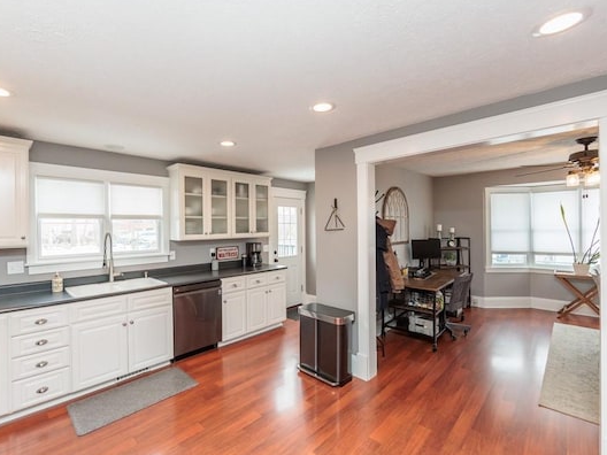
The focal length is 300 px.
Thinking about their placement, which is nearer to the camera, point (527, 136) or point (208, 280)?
point (527, 136)

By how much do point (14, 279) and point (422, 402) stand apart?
3916 mm

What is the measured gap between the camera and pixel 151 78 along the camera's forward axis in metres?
1.71

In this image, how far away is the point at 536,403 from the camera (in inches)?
110

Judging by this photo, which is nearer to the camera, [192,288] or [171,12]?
[171,12]

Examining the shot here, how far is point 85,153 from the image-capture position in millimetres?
3127

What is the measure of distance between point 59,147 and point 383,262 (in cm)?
377

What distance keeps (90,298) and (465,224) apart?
6111mm

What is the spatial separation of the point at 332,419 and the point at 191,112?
265 centimetres

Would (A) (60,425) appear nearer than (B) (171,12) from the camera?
No

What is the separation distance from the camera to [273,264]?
5.05 meters

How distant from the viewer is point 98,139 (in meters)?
2.84

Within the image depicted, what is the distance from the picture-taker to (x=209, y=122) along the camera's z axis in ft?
8.11

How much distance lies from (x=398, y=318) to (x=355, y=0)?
4.25 meters

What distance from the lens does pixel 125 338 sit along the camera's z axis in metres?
2.87

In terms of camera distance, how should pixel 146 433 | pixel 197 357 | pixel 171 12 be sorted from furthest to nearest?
1. pixel 197 357
2. pixel 146 433
3. pixel 171 12

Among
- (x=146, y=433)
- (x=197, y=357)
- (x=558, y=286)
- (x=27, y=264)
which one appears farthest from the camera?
(x=558, y=286)

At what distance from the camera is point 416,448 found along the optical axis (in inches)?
85.3

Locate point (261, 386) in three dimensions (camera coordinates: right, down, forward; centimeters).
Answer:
(-42, 155, 290)

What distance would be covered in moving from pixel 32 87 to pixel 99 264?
204 centimetres

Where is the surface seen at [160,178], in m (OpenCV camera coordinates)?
(-1.85, -0.62, 3.76)

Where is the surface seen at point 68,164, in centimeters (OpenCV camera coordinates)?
(-248, -66, 300)

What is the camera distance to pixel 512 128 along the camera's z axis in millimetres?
2271
